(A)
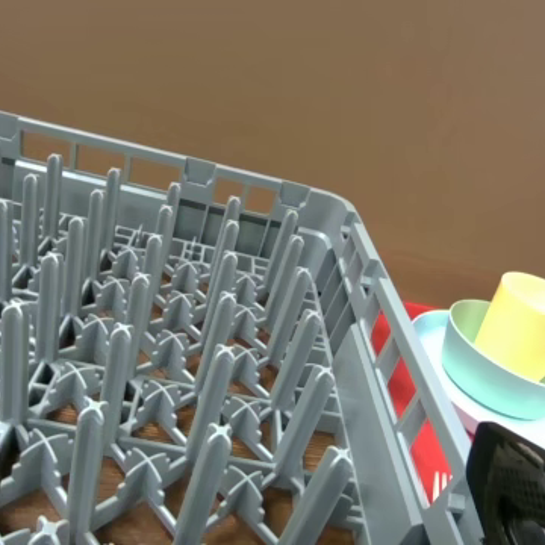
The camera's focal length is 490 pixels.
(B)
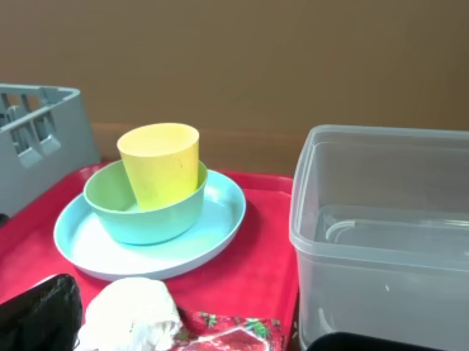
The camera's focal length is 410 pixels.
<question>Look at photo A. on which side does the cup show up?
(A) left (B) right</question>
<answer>(B) right</answer>
